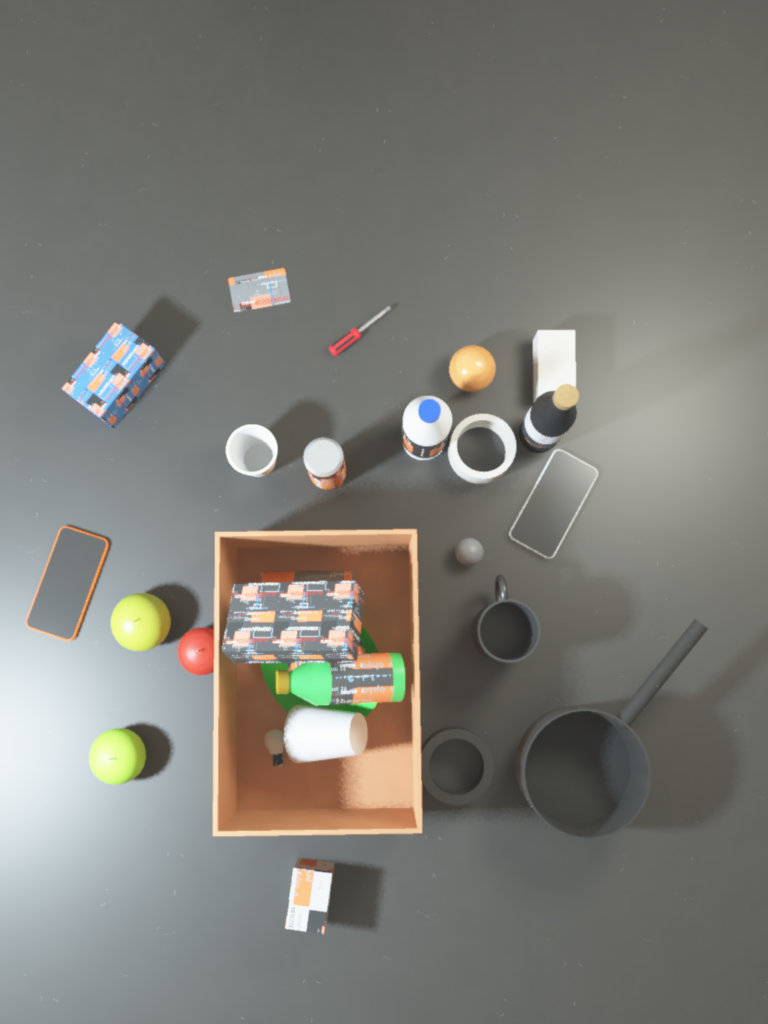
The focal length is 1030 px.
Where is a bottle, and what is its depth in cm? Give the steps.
Position in the image: (347, 680)
Endpoints: (276, 682), (404, 676)
Apparent size = √((404 − 276)² + (682 − 676)²) = 128 px
Actual size ≈ 16.3 cm
Distance = focal length × actual size ÷ apparent size = 1030 × 16.3 ÷ 128 = 131.2 cm
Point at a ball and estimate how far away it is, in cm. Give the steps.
Position in the image: (472, 368)
Endpoints: (456, 352), (488, 384)
Apparent size = √((488 − 456)² + (384 − 352)²) = 45 px
Actual size ≈ 6.5 cm
Distance = focal length × actual size ÷ apparent size = 1030 × 6.5 ÷ 45 = 148.8 cm
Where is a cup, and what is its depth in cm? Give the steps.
Position in the image: (323, 733)
Endpoints: (284, 734), (367, 734)
Apparent size = 367 − 284 = 83 px
Actual size ≈ 11.1 cm
Distance = focal length × actual size ÷ apparent size = 1030 × 11.1 ÷ 83 = 137.7 cm
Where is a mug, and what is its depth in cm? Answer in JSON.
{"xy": [505, 628], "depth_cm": 148.1}
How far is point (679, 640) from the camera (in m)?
1.37
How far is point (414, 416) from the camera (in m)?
1.37
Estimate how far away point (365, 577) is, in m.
1.49
